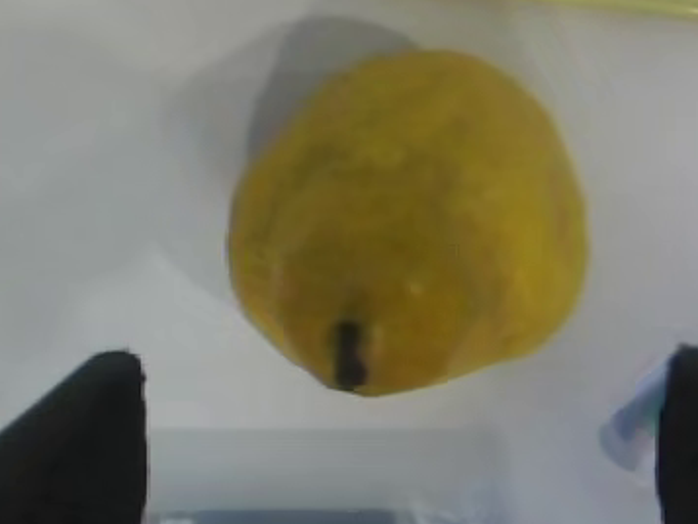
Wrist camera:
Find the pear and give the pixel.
<407, 223>
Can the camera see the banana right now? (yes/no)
No
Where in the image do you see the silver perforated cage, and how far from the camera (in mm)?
I don't see a silver perforated cage.
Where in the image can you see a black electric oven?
I can't spot any black electric oven.
